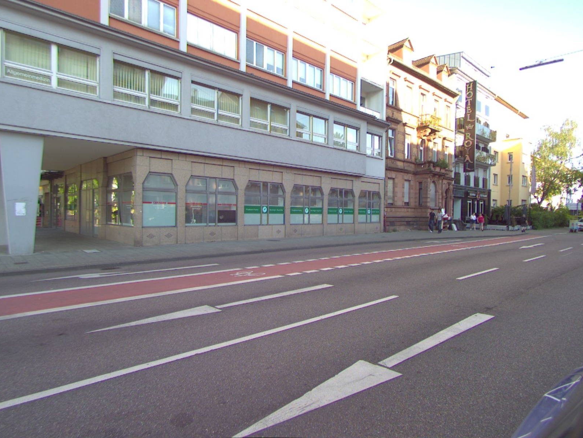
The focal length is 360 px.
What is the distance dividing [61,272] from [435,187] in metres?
30.2

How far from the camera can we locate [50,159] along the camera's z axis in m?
18.3

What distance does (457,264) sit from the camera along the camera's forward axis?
11.5 meters

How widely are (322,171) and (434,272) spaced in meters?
13.8

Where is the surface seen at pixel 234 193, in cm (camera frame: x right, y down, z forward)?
(-290, -123, 1827)

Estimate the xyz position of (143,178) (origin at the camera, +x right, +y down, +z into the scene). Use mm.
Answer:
(-6204, -1623, 14747)

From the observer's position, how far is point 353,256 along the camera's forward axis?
13333 millimetres

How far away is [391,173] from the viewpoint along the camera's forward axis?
1144 inches

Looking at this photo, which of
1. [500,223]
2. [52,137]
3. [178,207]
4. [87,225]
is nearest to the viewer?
[52,137]

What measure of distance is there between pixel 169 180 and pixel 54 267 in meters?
6.75

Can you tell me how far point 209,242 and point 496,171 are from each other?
42.6 meters

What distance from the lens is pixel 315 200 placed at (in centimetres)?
2348

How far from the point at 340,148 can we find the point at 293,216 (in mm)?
5642

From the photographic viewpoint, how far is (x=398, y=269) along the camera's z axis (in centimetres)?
1032

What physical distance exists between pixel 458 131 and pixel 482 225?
9813 millimetres

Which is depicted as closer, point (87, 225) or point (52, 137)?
point (52, 137)

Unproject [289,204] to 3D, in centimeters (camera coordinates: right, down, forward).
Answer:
(-12, -80, 2091)

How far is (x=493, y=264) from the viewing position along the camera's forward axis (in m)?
11.8

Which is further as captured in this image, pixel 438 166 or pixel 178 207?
pixel 438 166

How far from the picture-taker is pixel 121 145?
14378 mm

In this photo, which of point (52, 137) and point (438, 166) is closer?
point (52, 137)

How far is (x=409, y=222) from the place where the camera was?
31.2 meters

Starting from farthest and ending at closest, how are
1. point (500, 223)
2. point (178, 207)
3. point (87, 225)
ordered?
point (500, 223), point (87, 225), point (178, 207)
